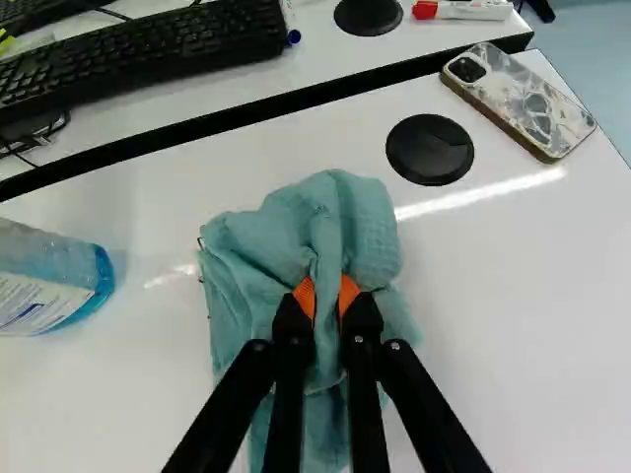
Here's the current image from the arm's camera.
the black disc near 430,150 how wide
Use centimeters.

9.1 centimeters

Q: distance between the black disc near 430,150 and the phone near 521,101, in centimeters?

11.5 centimeters

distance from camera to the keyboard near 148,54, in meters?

0.270 meters

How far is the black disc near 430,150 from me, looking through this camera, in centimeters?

24.7 centimeters

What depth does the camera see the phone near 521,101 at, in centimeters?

24.9 centimeters

